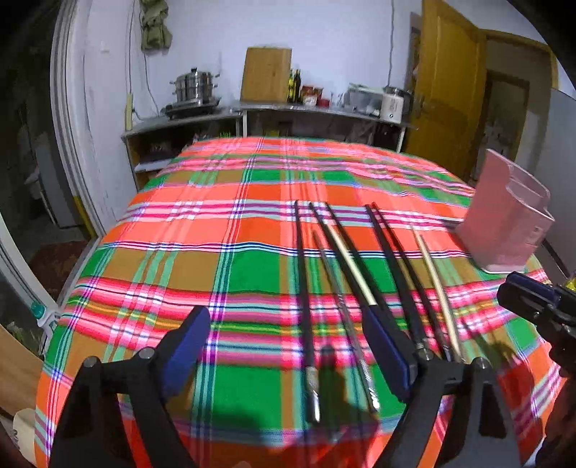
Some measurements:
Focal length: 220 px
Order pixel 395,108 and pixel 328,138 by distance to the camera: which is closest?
pixel 395,108

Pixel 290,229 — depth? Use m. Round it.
0.24 m

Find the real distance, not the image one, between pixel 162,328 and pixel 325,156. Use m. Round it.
0.44 m

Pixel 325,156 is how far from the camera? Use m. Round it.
0.45 m

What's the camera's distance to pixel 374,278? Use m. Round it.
0.19 m

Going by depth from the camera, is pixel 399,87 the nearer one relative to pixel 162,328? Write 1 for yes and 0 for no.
0

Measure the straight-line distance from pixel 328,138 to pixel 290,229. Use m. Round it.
1.50 m

